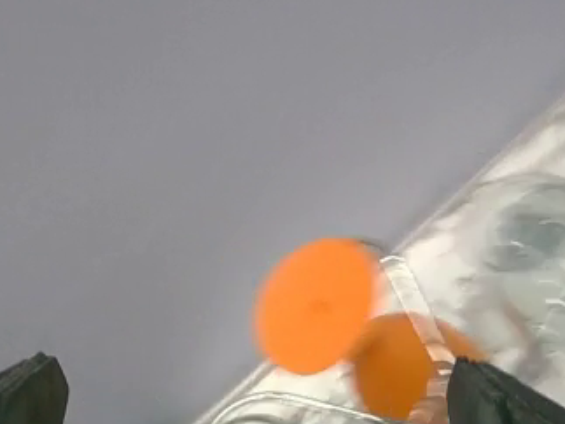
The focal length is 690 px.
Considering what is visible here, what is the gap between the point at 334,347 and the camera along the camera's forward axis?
0.332 meters

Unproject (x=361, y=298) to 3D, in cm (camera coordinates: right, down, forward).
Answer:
(3.9, 4.3, 33.8)

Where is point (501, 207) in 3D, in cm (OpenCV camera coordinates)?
(10.9, -0.2, 34.3)

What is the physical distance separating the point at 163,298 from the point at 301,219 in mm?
165

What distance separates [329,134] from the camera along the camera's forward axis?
69.6 centimetres

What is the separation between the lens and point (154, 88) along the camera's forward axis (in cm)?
58.3

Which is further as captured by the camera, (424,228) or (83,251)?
(424,228)

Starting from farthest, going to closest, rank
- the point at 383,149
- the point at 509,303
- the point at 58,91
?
the point at 383,149
the point at 58,91
the point at 509,303

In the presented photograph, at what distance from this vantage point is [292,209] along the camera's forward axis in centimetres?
71.5

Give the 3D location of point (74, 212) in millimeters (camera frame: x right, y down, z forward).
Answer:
(-179, 1, 595)

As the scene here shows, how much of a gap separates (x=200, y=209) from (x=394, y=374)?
1.070ft

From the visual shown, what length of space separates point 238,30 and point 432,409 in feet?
1.293

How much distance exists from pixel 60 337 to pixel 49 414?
53.0cm

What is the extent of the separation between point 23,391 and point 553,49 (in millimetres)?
795

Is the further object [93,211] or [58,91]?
[93,211]

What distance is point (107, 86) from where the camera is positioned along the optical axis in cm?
56.2

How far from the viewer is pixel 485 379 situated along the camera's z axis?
130mm

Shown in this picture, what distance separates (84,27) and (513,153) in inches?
20.01

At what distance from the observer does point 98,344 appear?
0.667 metres

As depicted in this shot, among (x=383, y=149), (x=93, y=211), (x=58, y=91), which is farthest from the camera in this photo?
(x=383, y=149)

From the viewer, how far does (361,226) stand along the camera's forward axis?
77.3cm

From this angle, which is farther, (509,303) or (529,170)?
(529,170)

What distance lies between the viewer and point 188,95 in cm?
60.2
